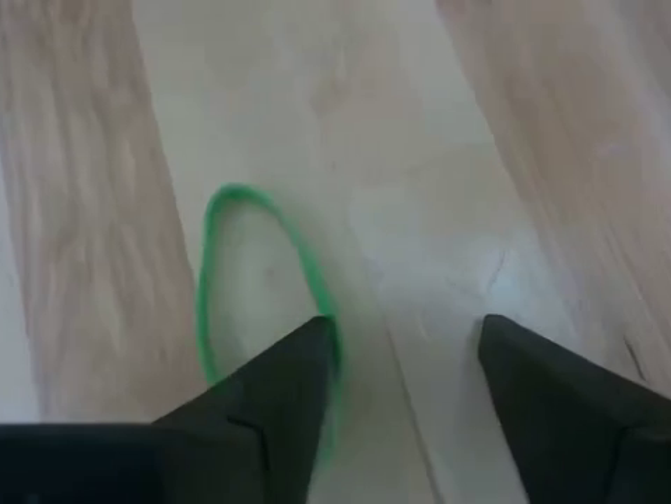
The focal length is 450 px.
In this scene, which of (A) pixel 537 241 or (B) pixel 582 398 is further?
(A) pixel 537 241

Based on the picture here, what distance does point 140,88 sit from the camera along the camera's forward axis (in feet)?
0.37

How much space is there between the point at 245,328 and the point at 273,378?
28mm

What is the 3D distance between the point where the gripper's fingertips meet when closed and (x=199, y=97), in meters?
0.07

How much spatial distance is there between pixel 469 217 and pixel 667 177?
4.4cm

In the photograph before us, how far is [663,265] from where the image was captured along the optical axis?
0.09 meters

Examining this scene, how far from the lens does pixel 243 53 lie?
0.11m

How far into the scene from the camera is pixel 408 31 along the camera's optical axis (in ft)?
0.35

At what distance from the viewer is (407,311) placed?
0.313 feet

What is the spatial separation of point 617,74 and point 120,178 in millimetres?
116

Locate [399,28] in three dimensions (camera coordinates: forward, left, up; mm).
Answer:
(107, -15, 53)

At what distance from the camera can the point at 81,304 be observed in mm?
103

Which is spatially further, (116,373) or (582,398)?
(116,373)

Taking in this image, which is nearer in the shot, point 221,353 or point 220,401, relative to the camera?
point 220,401

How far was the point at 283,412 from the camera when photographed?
6.7cm

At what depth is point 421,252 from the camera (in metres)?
0.10

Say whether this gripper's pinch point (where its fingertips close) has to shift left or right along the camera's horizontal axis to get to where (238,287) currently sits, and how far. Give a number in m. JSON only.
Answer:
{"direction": "left", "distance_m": 0.039}

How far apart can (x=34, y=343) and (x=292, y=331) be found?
58mm

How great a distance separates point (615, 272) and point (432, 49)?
0.07 meters

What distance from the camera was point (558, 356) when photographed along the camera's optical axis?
7.6 cm

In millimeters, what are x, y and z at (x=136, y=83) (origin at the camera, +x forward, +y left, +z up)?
(112, 48, 40)

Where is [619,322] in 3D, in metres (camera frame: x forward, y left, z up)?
(0.090, -0.059, -0.015)

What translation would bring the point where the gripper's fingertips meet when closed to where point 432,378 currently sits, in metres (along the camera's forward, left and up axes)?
(-0.016, -0.002, -0.007)

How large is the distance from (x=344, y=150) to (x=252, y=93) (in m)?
0.03

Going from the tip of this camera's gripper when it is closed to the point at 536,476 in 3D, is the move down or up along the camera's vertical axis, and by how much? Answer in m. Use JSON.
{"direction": "down", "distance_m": 0.018}
